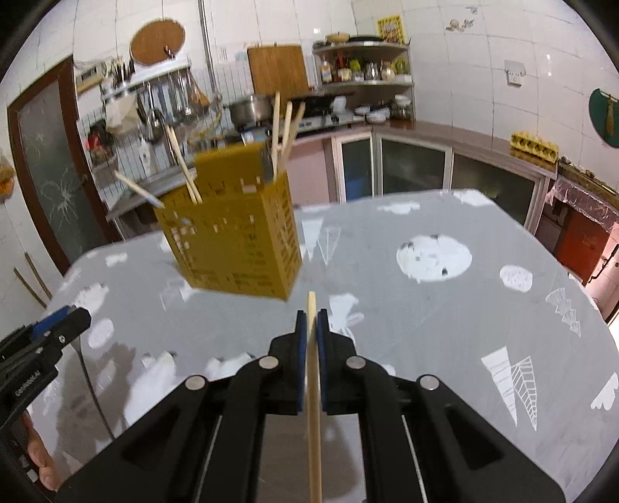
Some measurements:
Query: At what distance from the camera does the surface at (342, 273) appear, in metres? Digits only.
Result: 0.292
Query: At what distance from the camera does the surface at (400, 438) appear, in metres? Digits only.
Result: 0.042
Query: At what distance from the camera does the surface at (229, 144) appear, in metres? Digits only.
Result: 1.248
